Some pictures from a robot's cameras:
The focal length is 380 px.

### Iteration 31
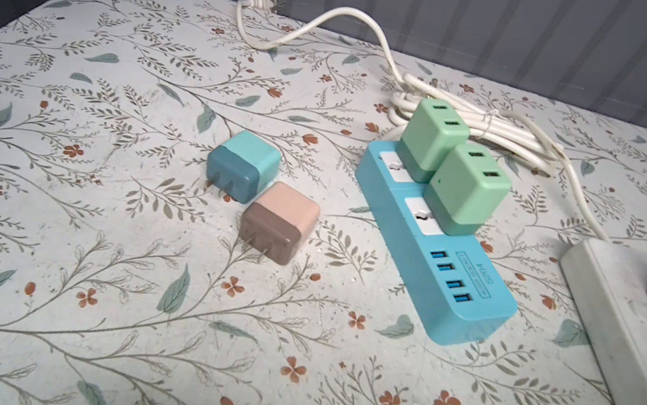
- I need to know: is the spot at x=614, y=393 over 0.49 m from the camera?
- No.

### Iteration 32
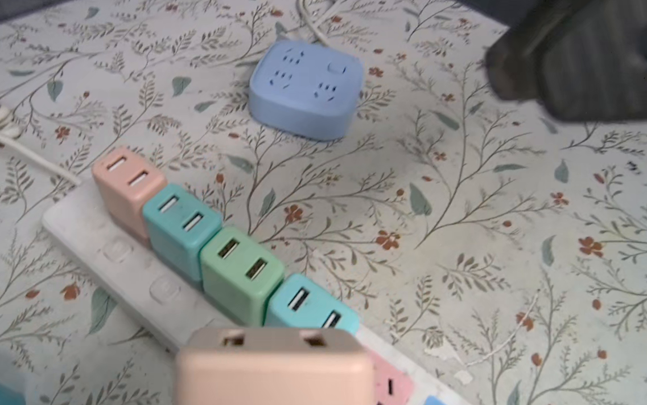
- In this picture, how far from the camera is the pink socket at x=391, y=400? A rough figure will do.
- Approximately 0.20 m.
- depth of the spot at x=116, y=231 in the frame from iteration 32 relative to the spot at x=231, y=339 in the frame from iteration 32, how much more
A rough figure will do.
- Approximately 0.15 m.
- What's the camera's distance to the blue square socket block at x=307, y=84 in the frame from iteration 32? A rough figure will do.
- Approximately 0.36 m.
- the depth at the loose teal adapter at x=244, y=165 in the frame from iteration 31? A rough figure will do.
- Approximately 0.28 m.
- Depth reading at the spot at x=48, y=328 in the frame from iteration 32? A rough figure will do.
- Approximately 0.22 m.
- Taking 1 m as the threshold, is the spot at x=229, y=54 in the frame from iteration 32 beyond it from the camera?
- No.
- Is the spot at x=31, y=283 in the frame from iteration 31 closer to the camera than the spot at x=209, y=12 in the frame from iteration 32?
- Yes.
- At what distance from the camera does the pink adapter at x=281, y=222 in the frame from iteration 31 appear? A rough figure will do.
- Approximately 0.25 m.
